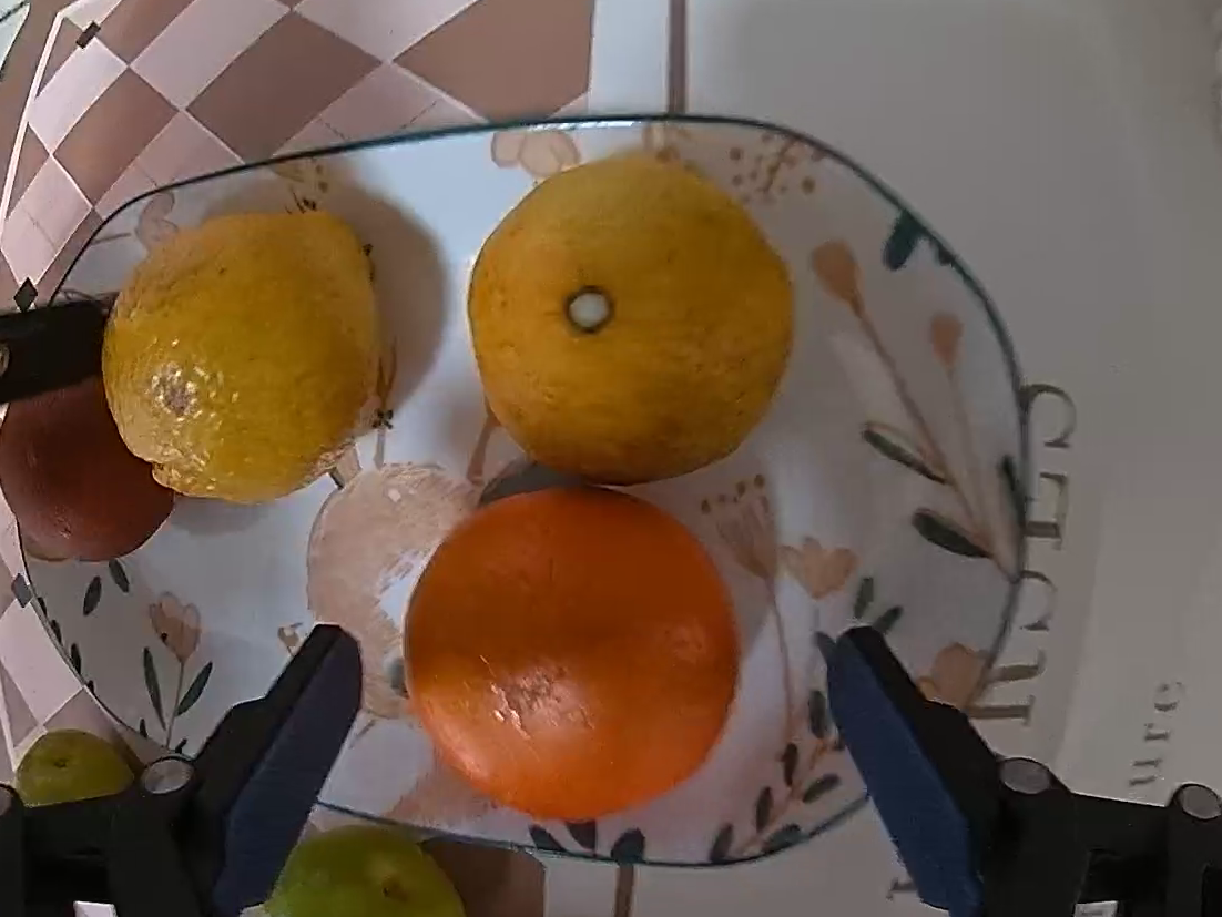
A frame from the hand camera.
If the yellow citrus near [631, 319] were moved to the other side of the dark orange near [82, 480], which way would it travel in the picture, left or right? -> Left
Suppose the image is cut down the middle and the two halves trade places. Would the part of the plate near [953, 319] then sit in the left-hand half? -> Yes
In a mirrored, selfie-style preview of this shot, which way from the yellow citrus near [631, 319] is the lemon near [243, 358]: left or right? -> Right
